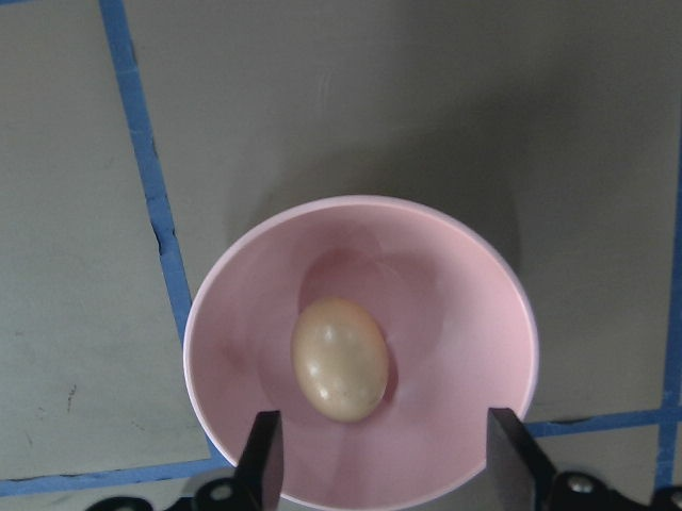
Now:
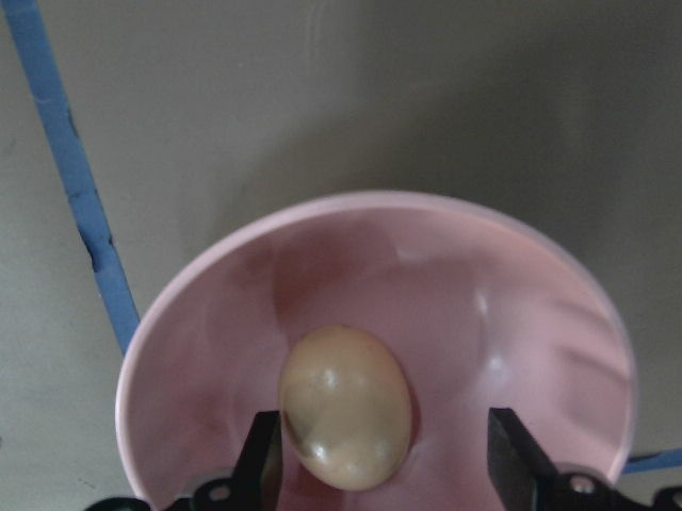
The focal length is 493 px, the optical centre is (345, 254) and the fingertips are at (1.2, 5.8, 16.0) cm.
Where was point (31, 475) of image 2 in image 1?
[95, 417]
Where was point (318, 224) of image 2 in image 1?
[324, 220]
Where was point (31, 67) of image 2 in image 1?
[129, 109]
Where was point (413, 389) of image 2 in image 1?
[392, 348]
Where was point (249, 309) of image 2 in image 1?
[274, 282]
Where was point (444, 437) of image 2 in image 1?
[416, 389]
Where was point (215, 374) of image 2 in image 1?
[247, 330]
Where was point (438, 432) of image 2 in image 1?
[411, 385]
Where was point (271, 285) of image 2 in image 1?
[290, 265]
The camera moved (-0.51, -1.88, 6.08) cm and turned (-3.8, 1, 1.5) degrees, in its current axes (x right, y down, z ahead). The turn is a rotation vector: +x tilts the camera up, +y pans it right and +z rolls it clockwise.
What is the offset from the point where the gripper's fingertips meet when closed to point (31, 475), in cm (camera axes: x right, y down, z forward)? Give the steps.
In image 1: (95, 417)
Lens distortion: small
Corrected for the turn = (95, 417) rotated by (3.8, -1, -1.5) degrees = (93, 389)
Disparity in y = 389 - 475 = -86 px
Pixels from centre = 389 - 254 = 135 px
Depth = (focal length × move down - pixels from centre × move ahead) / disparity = (493 × (-1.88) - 135 × 6.08) / (-86) = (-926.84 - 820.8) / (-86) = -1747.64 / (-86) = 20.3 cm
Right of the camera = (x - centre x) × depth / focal length = (31 - 345) × 20.3 / 493 = -12.9 cm
Down from the camera = (y - centre y) × depth / focal length = (475 - 254) × 20.3 / 493 = 9.1 cm
From the fingertips = (right, down, depth) - fingertips = (-12.9, 9.1, 20.3) - (1.2, 5.8, 16.0) = (-14.1, 3.3, 4.3) cm
Between the fingers? no
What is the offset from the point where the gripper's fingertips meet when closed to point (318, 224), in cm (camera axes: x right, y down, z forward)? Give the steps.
In image 1: (324, 220)
Lens distortion: small
Corrected for the turn = (324, 220) rotated by (3.8, -1, -1.5) degrees = (314, 188)
Disparity in y = 188 - 224 = -36 px
Pixels from centre = 188 - 254 = -66 px
Depth = (focal length × move down - pixels from centre × move ahead) / disparity = (493 × (-1.88) - (-66) × 6.08) / (-36) = (-926.84 - (-401.28)) / (-36) = -525.56 / (-36) = 14.6 cm
Right of the camera = (x - centre x) × depth / focal length = (318 - 345) × 14.6 / 493 = -0.8 cm
Down from the camera = (y - centre y) × depth / focal length = (224 - 254) × 14.6 / 493 = -0.9 cm
From the fingertips = (right, down, depth) - fingertips = (-0.8, -0.9, 14.6) - (1.2, 5.8, 16.0) = (-2.0, -6.7, -1.4) cm
Between the fingers? no
